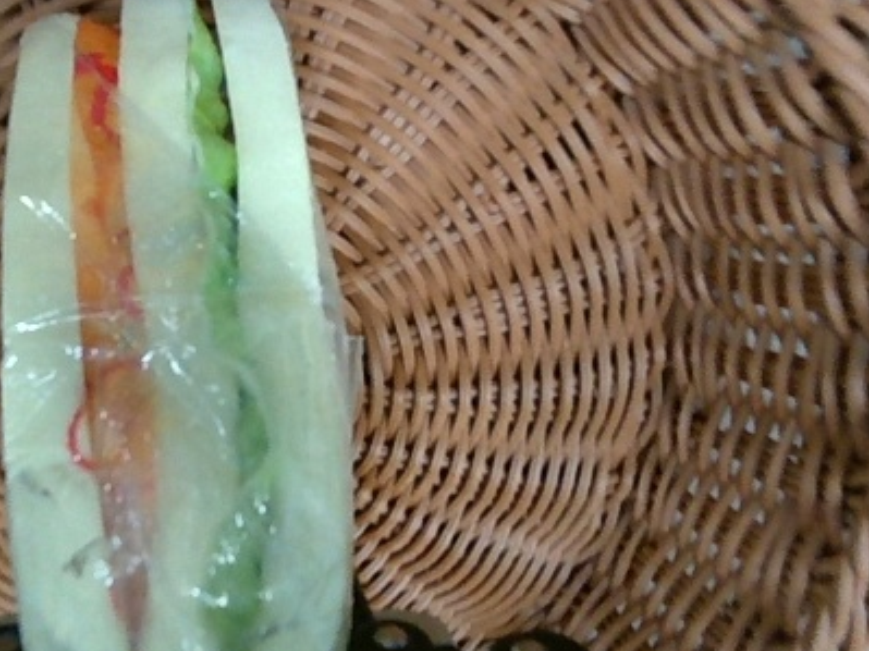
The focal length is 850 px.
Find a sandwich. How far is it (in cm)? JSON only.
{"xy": [175, 362], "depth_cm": 11.3}
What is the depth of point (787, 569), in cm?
18.2
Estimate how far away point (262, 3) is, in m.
0.15
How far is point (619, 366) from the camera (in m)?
0.20
